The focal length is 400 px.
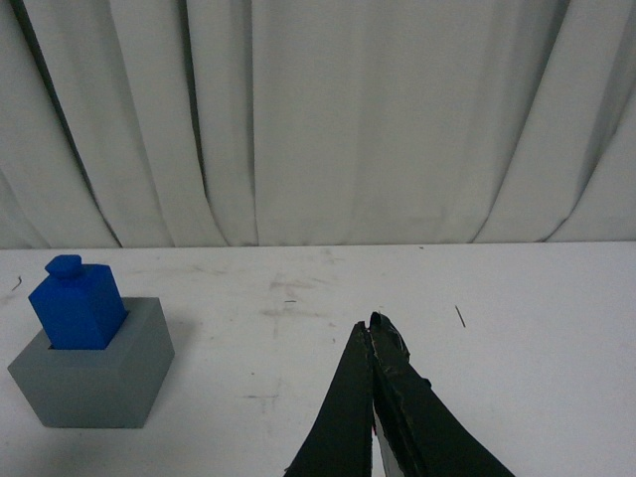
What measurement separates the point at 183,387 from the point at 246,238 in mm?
263

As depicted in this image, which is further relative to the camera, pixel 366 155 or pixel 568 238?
pixel 568 238

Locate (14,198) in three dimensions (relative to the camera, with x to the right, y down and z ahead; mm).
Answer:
(-432, -64, 557)

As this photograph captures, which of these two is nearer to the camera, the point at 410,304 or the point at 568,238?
the point at 410,304

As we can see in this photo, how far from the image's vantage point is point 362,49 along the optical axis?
1.460 feet

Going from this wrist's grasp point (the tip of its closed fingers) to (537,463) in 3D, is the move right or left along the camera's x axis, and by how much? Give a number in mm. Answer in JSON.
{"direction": "right", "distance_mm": 172}

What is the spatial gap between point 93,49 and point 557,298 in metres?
0.631

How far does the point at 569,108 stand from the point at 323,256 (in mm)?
372

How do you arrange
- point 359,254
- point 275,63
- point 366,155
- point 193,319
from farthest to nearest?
point 359,254 > point 366,155 > point 193,319 > point 275,63

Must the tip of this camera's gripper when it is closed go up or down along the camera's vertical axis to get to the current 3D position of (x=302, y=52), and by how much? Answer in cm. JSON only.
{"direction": "up", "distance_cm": 23.8}

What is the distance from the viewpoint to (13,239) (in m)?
0.610

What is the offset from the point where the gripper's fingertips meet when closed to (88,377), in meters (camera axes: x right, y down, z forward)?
(-0.192, 0.085, 0.214)

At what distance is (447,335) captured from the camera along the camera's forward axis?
1.478ft

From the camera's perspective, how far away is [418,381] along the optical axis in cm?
7.7

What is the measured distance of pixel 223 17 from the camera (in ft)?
1.364

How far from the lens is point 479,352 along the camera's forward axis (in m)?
0.428

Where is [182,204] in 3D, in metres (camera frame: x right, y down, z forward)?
(-0.190, -0.055, 0.552)

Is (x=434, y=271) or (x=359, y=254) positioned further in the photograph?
(x=359, y=254)

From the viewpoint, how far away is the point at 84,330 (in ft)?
1.041

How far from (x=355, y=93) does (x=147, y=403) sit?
1.309 feet

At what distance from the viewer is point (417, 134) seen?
50.7cm

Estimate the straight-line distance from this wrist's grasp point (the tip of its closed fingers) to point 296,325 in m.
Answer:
0.376

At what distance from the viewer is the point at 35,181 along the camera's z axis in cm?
53.2

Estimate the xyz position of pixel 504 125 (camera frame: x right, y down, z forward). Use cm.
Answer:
(23.8, -15.1, 50.4)

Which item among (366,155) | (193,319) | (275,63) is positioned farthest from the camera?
(366,155)

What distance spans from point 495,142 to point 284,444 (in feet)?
1.443

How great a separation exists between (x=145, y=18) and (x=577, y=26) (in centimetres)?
46.4
